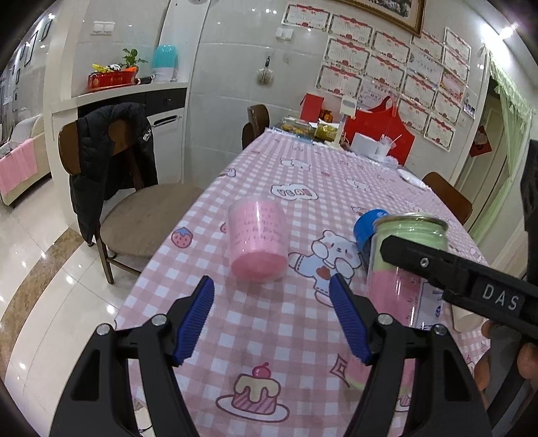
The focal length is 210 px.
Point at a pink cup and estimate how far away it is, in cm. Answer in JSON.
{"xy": [258, 229], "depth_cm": 18.7}
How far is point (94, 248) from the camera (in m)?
0.92
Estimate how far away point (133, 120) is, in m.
0.62
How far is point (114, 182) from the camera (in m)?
0.73
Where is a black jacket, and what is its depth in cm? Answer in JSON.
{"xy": [105, 173], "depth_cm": 57.6}
